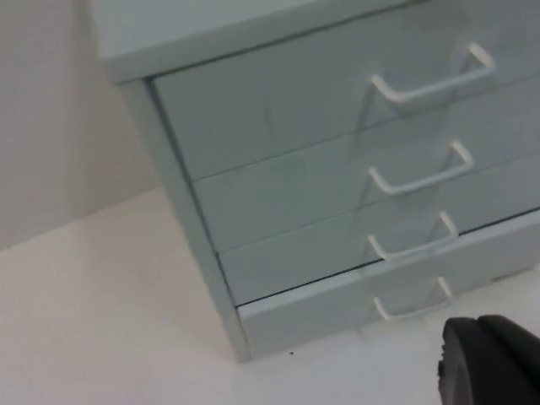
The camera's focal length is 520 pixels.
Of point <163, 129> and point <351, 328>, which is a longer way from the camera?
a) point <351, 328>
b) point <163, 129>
a
